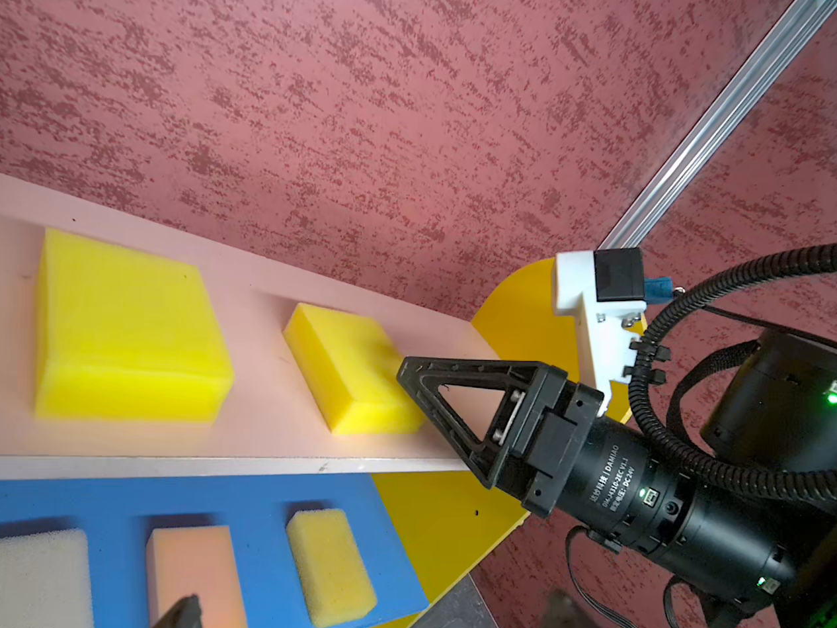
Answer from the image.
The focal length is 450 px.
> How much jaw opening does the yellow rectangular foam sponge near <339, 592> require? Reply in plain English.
It's about 71 mm across.
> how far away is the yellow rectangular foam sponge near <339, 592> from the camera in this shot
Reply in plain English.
464 mm from the camera.
